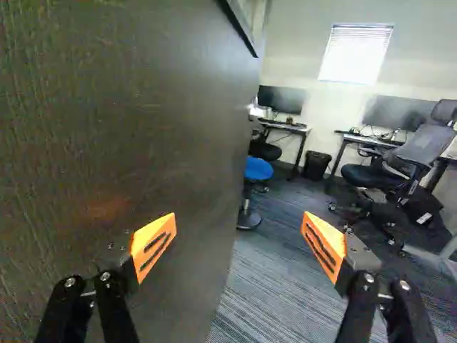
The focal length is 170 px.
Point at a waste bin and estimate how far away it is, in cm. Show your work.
Location: (316, 166)
Edges: (304, 163), (325, 168)
Size in the image = sqrt((325 - 304)^2 + (168 - 163)^2) = 22 px
Real size ≈ 32.5 cm
Distance from the camera = focal length * real size / size in the image = 170 * 32.5 / 22 = 251.1 cm
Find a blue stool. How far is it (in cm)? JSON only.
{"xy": [258, 170], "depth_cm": 128.0}
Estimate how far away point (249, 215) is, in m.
1.54
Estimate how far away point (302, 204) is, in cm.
198.0
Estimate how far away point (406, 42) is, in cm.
193.7
